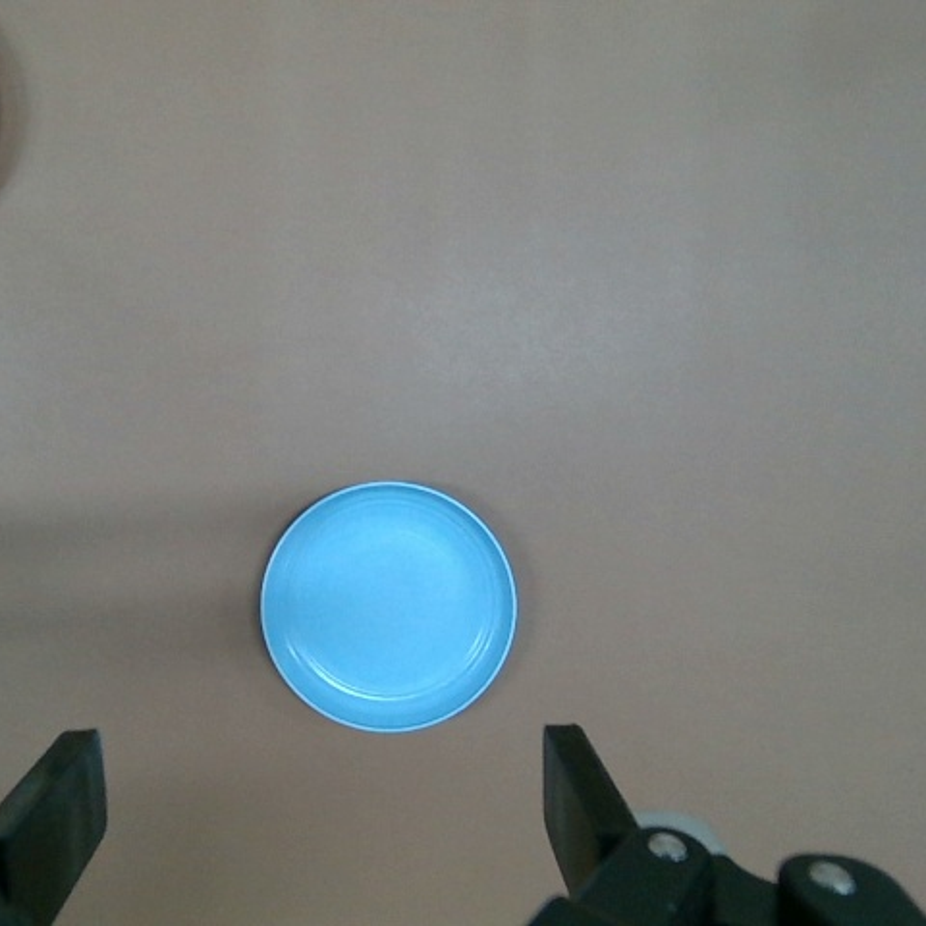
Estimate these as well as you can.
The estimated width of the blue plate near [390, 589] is 20 centimeters.
